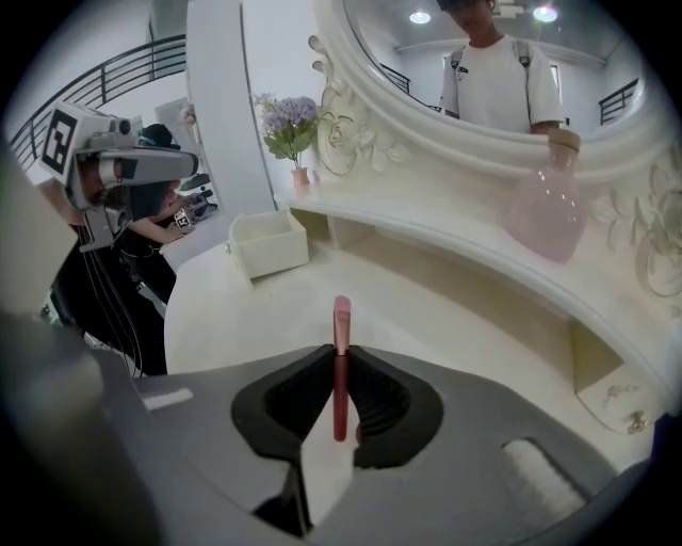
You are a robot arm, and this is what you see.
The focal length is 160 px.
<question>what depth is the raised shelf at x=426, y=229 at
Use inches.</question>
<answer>5.2 in</answer>
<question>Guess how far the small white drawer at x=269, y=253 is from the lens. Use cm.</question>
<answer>22.6 cm</answer>
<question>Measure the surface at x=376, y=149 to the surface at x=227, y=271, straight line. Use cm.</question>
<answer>35.1 cm</answer>
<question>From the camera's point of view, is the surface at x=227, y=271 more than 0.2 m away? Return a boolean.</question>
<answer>true</answer>
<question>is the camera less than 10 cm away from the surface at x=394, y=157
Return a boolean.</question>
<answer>false</answer>
